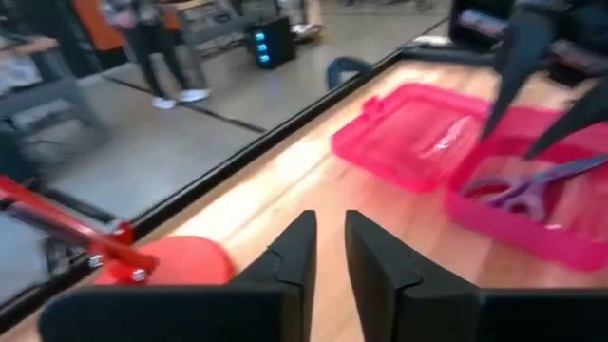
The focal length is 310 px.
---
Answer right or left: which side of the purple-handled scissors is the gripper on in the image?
Left
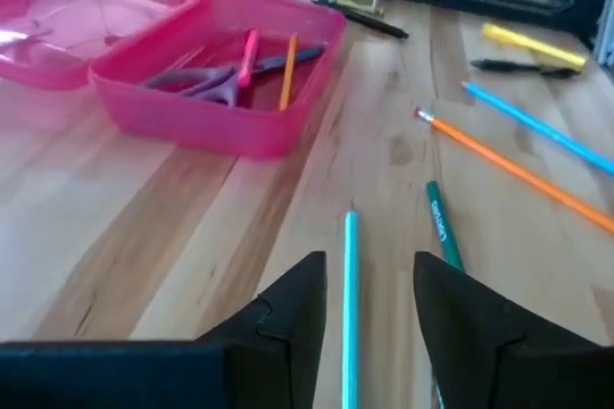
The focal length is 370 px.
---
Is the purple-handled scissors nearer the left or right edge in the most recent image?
Left
